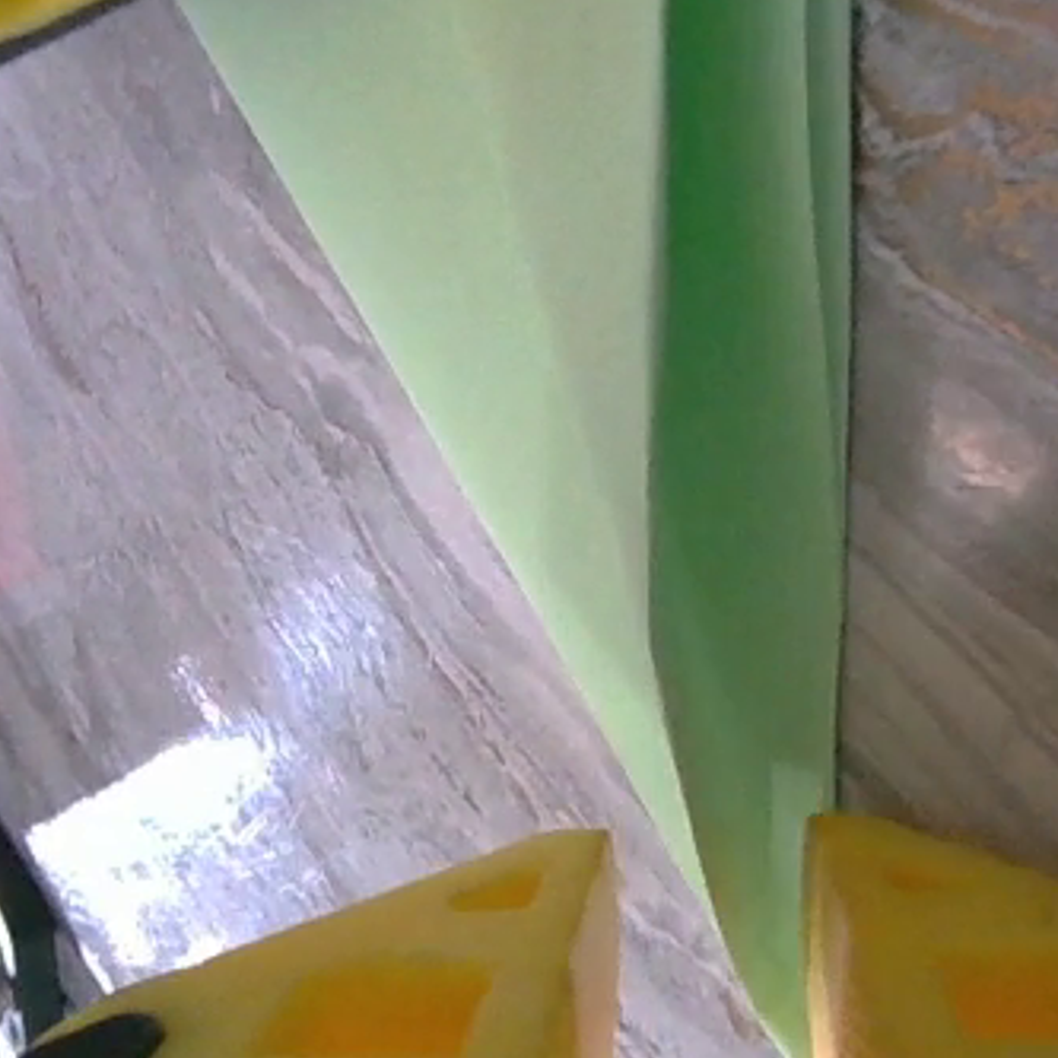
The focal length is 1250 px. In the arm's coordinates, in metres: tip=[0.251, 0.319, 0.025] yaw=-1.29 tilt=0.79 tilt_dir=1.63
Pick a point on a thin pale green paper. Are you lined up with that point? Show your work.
Thin pale green paper: at (551, 125)
Spot straight below the gripper: (792, 829)
Error right in the image ~ -0.021 m
Error up in the image ~ 0.054 m
Image right, in the arm's axes = (cos(yaw), sin(yaw)) = (cos(-1.29), sin(-1.29)) = (0.277, -0.961)
Image up, in the arm's axes = (-sin(yaw), cos(yaw)) = (0.961, 0.277)
Move = error right * image right + error up * image up = -0.021 * (0.277, -0.961) + 0.054 * (0.961, 0.277) = (0.046, 0.035) m
Goal = tip + move = (0.251, 0.319) + (0.046, 0.035) = (0.297, 0.354) m
Distance to move = sqrt(0.046**2 + 0.035**2) = 0.058 m
Lined up (within 0.02 m)? 0.058 >= 0.02, so no
